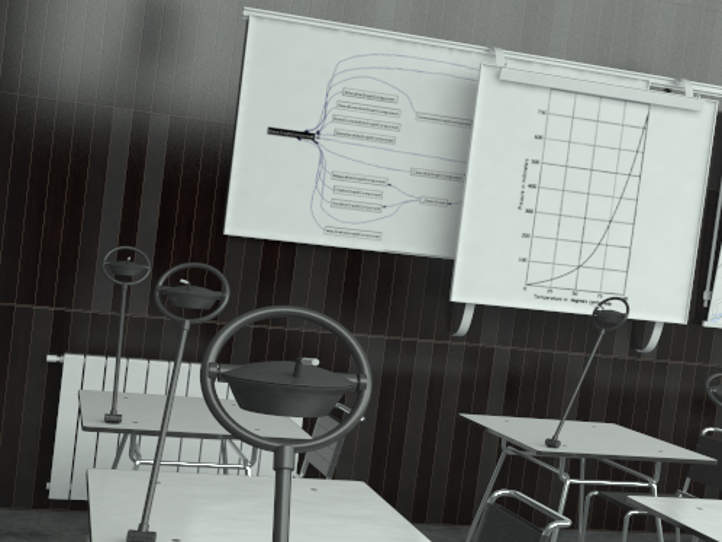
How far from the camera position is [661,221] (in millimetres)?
6009

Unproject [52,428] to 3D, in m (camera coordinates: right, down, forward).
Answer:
(-1.32, 0.68, 5.70)

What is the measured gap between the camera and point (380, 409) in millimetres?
5996

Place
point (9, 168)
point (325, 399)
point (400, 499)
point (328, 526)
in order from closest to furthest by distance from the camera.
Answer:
1. point (325, 399)
2. point (328, 526)
3. point (9, 168)
4. point (400, 499)

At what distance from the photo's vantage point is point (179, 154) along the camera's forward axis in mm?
5757

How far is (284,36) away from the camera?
229 inches

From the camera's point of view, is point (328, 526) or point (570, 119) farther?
point (570, 119)

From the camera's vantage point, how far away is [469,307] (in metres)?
5.89

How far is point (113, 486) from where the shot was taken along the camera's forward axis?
3.05m

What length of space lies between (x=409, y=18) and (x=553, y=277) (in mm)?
1358

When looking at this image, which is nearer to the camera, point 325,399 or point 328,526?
point 325,399

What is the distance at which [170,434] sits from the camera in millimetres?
3983

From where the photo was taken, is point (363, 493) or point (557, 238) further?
point (557, 238)

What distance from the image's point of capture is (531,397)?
615cm

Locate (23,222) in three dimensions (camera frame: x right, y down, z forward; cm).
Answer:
(-141, -20, 563)

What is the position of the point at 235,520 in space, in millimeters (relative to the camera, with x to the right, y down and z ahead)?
(-267, 538, 2786)

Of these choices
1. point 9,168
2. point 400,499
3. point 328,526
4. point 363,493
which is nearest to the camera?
point 328,526

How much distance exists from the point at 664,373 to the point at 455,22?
6.54 ft

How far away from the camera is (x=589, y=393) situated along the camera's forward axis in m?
6.21

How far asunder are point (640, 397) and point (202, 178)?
2364 millimetres

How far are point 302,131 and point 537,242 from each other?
3.85 feet

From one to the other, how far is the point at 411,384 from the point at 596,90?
161 cm

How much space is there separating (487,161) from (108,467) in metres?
2.14
